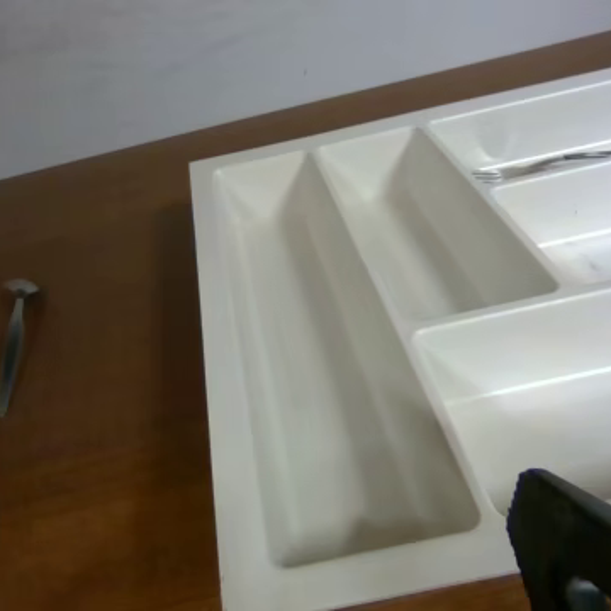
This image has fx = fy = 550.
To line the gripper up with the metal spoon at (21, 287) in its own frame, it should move 18.2cm left and 10.2cm down.
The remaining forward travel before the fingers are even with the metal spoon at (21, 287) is 31.8cm.
